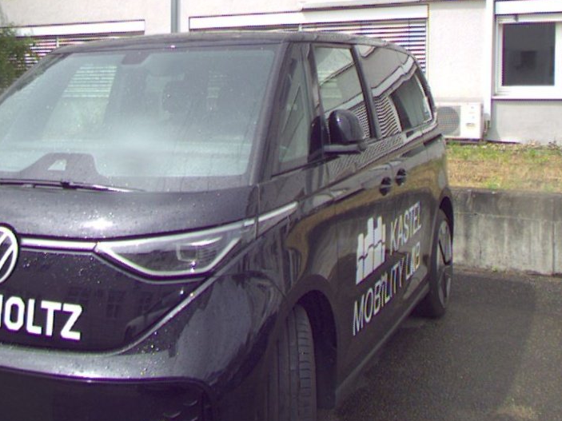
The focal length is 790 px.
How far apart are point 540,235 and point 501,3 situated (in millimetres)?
6126

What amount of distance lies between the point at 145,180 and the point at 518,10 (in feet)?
34.9

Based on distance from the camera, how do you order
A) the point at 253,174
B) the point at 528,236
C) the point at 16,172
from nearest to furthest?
1. the point at 253,174
2. the point at 16,172
3. the point at 528,236

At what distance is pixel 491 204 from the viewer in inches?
293

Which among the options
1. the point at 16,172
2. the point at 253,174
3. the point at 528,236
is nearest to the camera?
the point at 253,174

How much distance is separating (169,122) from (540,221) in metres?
3.76

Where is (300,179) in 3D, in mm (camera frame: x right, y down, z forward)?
(68, -123, 3225)

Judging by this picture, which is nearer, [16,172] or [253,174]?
[253,174]

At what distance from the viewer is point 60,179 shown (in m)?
3.12

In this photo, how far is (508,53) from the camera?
595 inches

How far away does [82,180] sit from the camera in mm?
3087

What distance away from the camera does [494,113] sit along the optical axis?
1268cm

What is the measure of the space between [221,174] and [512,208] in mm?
4940

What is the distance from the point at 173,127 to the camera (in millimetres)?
4965

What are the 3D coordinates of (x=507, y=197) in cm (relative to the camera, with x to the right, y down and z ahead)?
(192, -14, 742)

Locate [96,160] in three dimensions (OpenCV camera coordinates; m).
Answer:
(-0.77, -0.19, 3.23)

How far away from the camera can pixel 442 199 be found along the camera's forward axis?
20.8 ft

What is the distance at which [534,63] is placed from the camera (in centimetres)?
1258

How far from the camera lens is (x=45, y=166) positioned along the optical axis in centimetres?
316

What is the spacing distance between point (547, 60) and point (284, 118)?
10.3 metres

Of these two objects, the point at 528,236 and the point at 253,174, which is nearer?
the point at 253,174

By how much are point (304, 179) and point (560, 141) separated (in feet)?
30.2
